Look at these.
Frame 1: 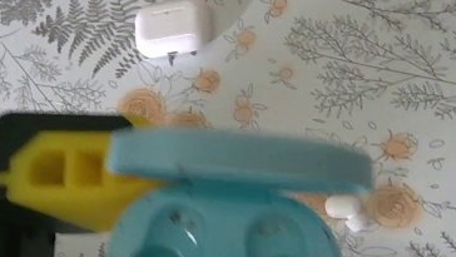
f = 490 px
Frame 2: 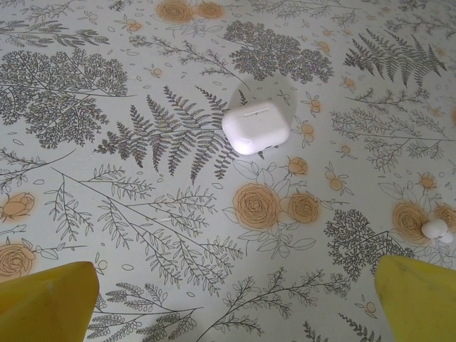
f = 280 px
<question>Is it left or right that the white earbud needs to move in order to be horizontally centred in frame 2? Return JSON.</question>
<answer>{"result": "left"}</answer>
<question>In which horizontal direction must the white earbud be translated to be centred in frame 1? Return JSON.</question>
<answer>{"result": "left"}</answer>
